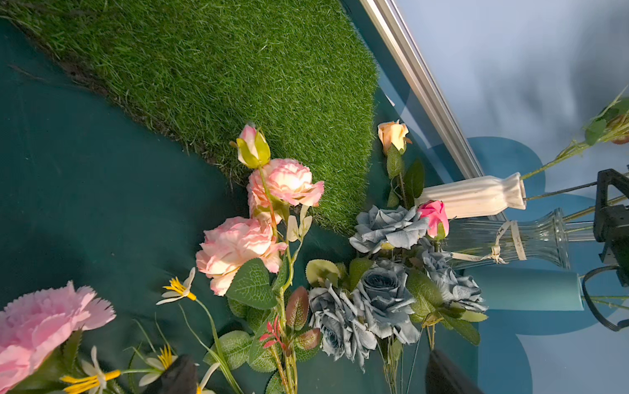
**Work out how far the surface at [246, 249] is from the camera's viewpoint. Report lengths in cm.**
21.7 cm

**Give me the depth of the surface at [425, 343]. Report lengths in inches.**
19.7 in

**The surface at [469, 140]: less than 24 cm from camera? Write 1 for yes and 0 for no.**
0

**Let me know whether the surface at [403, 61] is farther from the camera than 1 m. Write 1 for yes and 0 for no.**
0

